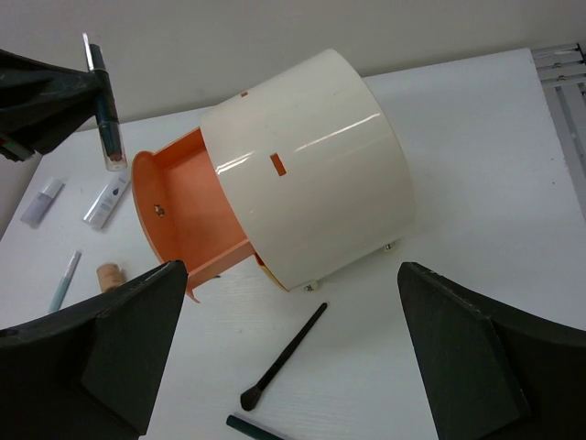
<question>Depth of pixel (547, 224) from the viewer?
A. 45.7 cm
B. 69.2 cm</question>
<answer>A</answer>
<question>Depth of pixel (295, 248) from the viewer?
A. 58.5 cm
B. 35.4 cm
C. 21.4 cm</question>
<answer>B</answer>
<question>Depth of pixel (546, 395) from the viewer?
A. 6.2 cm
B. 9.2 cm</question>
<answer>A</answer>
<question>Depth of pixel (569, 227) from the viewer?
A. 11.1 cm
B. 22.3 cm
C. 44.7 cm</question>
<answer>C</answer>
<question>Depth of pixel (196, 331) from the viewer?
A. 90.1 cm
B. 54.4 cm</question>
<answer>B</answer>
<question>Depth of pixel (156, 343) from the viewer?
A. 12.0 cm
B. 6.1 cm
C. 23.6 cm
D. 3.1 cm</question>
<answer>A</answer>
